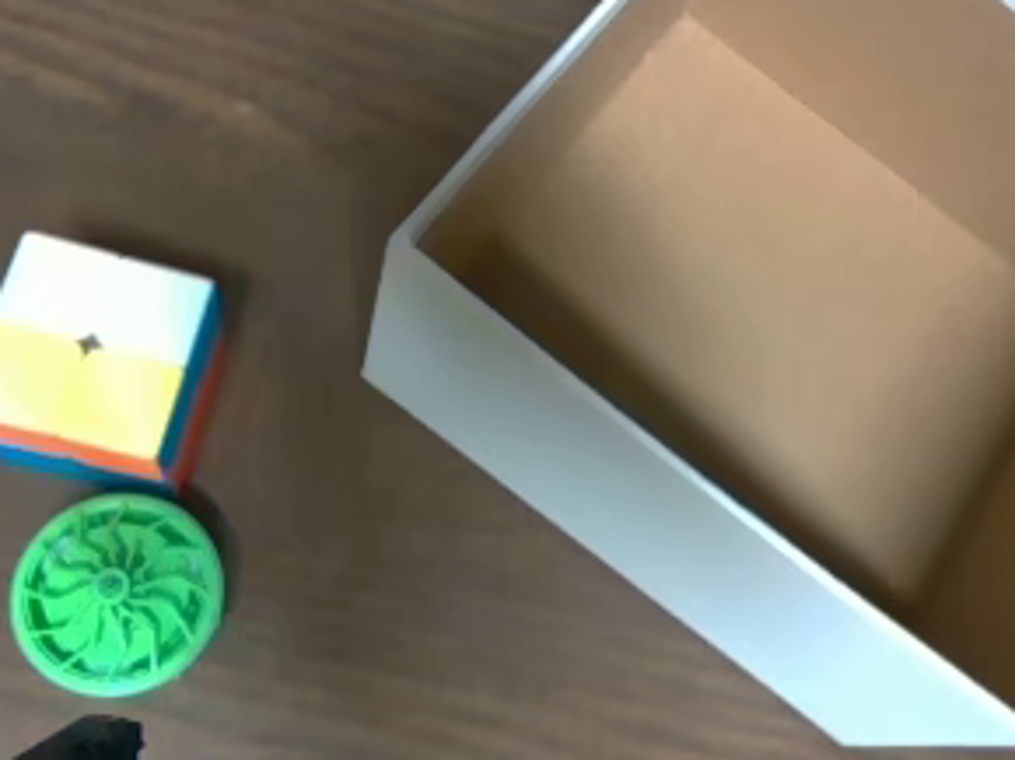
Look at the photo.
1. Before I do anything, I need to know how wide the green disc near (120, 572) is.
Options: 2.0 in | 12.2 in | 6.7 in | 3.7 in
2.0 in
